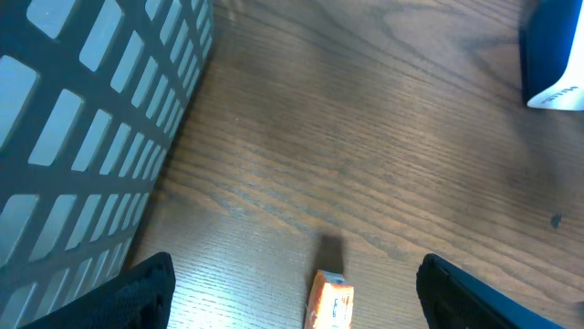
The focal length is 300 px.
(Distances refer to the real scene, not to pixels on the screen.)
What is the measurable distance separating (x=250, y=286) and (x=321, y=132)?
0.536 feet

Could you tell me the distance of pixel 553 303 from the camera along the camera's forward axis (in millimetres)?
306

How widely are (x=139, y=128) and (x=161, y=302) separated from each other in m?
0.136

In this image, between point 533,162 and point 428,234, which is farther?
point 533,162

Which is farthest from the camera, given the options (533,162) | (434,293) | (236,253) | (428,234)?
(533,162)

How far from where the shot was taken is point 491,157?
31.9cm

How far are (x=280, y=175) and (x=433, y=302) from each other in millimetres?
215

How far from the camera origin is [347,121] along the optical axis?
1.006 feet

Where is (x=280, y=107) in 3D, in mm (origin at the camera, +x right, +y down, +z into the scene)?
(-14, -58, 301)

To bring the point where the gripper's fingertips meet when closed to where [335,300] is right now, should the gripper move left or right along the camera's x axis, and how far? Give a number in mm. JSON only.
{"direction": "right", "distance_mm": 33}

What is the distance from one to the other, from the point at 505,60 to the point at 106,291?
1.373 ft

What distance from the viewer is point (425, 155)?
1.021 feet

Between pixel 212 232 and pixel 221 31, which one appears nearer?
pixel 212 232

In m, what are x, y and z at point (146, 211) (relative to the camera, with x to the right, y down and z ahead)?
(-0.138, 0.043, 0.274)

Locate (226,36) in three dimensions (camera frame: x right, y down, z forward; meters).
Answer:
(-0.070, -0.133, 0.304)

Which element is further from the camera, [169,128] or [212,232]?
[212,232]

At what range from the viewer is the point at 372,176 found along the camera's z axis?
302mm

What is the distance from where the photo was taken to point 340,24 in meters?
0.320

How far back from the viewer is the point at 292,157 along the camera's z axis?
296 millimetres

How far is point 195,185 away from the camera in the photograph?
0.926ft

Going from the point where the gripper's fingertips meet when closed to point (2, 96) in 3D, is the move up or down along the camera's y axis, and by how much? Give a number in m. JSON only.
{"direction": "up", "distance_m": 0.054}

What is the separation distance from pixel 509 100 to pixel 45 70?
40.2 centimetres

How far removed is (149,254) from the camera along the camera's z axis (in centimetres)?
27.0

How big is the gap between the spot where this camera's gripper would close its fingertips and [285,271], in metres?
0.198

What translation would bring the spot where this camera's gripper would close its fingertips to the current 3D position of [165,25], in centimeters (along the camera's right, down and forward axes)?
(-7.6, -11.7, 8.0)

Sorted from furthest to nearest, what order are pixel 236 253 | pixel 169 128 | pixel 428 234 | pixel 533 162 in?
pixel 533 162 → pixel 428 234 → pixel 236 253 → pixel 169 128

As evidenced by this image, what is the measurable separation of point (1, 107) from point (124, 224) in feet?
0.557
